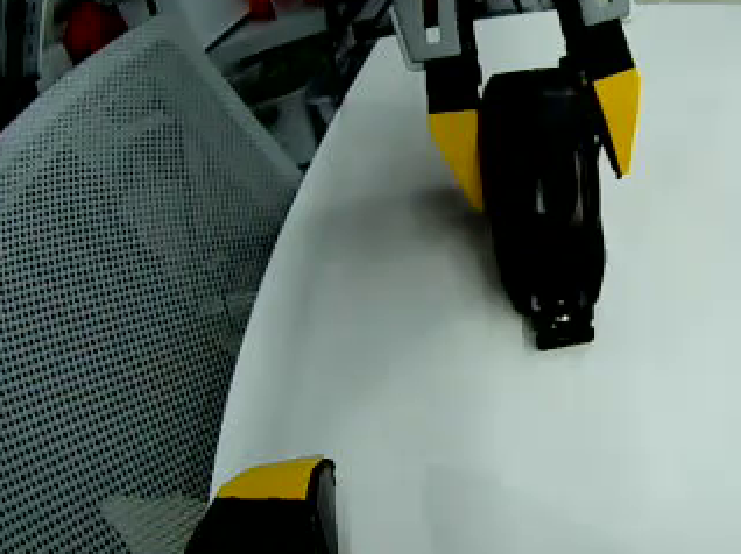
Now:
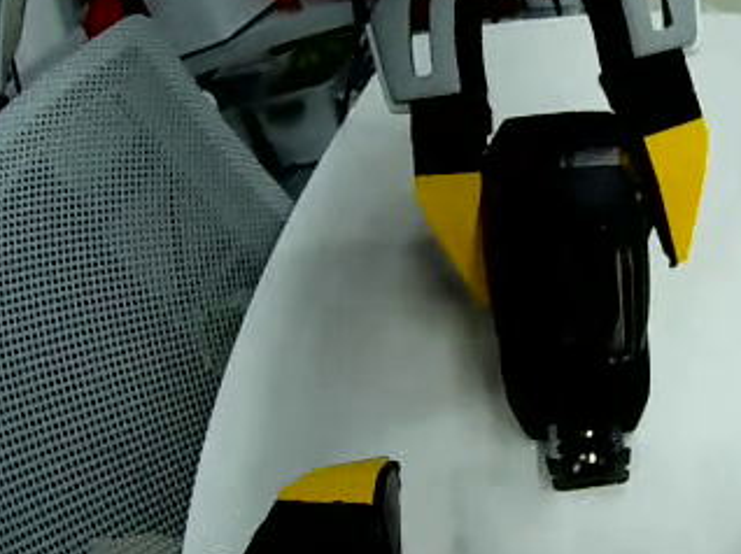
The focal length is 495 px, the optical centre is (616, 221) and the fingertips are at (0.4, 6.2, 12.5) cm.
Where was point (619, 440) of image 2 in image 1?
[585, 304]
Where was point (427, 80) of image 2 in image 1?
[436, 45]
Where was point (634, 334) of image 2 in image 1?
[590, 214]
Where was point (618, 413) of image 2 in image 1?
[583, 280]
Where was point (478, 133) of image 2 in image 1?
[473, 84]
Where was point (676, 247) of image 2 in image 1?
[620, 163]
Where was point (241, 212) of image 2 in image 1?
[254, 185]
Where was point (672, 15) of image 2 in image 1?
out of view
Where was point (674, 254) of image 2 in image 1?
[619, 168]
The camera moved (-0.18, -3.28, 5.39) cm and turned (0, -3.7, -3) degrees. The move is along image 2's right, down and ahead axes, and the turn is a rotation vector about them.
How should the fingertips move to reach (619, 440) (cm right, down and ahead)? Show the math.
Match in image 1: (585, 304)
Lens distortion: too large to triangulate
Depth: about 14.4 cm
Right of the camera: about 0.1 cm
Down from the camera: about 6.9 cm
From the fingertips = (right, down, depth) - fingertips = (0.1, 6.9, 14.4) - (0.4, 6.2, 12.5) = (-0.3, 0.7, 1.9) cm
Between the fingers? no
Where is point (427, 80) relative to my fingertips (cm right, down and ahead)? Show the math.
Match in image 1: (436, 45)
Lens distortion: too large to triangulate
Depth: about 13.3 cm
Right of the camera: about -5.5 cm
Down from the camera: about -4.1 cm
From the fingertips = (right, down, depth) - fingertips = (-5.5, -4.1, 13.3) - (0.4, 6.2, 12.5) = (-5.9, -10.3, 0.8) cm
Between the fingers? no
